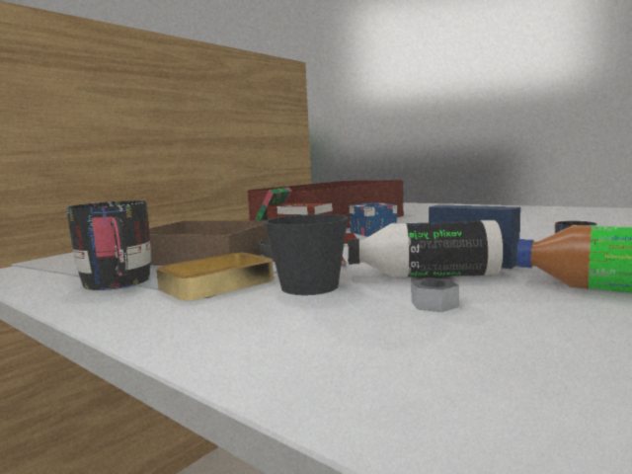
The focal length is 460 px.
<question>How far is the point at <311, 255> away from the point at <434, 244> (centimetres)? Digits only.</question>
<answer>13.8</answer>
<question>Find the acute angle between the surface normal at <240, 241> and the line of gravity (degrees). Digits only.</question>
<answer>90</answer>
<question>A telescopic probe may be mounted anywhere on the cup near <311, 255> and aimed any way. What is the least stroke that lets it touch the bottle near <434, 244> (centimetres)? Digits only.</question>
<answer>1.2</answer>
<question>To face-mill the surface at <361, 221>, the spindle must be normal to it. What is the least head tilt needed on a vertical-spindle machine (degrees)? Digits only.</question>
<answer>90</answer>
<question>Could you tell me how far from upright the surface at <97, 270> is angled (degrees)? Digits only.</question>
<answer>6</answer>
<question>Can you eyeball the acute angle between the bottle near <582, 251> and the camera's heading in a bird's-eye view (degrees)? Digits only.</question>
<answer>58</answer>
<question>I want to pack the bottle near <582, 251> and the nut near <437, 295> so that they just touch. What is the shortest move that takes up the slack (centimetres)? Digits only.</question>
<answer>9.0</answer>
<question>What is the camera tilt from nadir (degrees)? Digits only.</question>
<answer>81</answer>
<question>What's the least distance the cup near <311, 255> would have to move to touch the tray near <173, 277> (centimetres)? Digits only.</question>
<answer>1.5</answer>
